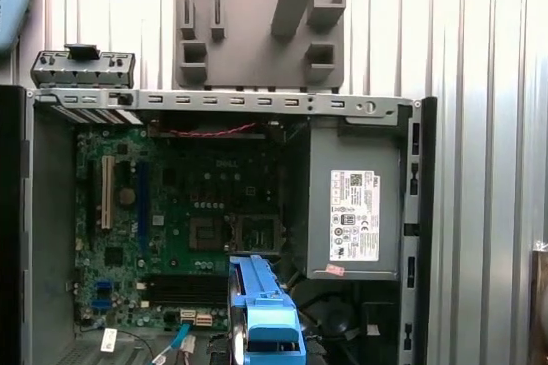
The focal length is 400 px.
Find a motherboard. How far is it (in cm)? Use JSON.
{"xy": [171, 205], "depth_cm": 47.5}
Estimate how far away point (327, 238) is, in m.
0.338
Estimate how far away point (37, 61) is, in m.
0.358
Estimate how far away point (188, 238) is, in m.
0.477
